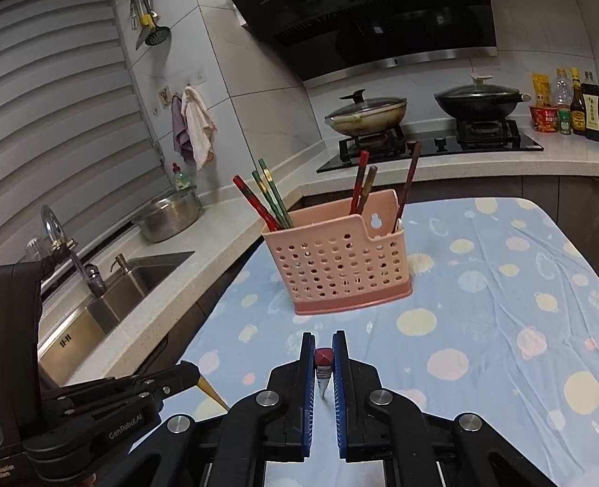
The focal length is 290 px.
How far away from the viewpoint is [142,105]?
1.035 m

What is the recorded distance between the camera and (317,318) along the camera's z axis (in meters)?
0.422

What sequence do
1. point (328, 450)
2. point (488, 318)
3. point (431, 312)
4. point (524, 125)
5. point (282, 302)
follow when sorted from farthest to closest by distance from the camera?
point (524, 125)
point (282, 302)
point (431, 312)
point (488, 318)
point (328, 450)

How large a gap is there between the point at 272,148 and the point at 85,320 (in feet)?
2.938

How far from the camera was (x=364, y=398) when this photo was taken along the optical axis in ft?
0.244

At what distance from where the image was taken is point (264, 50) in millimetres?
1020

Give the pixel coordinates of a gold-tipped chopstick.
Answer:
(214,393)

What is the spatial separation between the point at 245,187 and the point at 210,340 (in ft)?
0.847

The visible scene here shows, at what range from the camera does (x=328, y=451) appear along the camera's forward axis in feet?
0.763

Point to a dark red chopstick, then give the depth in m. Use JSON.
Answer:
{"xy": [323, 356], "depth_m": 0.113}

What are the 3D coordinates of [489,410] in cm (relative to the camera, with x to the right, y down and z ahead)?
(18.6, 16.2, 20.3)

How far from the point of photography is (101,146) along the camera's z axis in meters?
0.892

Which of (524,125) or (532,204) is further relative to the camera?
(524,125)

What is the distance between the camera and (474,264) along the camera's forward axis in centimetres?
39.9

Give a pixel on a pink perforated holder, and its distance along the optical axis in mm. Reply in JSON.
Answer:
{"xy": [342, 261], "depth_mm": 383}

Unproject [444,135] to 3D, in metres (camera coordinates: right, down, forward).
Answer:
(0.558, -0.441, 0.979)

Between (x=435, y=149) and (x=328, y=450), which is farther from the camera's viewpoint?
(x=435, y=149)

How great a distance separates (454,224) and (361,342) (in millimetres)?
331

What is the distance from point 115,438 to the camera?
89 millimetres

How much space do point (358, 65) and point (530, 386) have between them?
4.224 ft
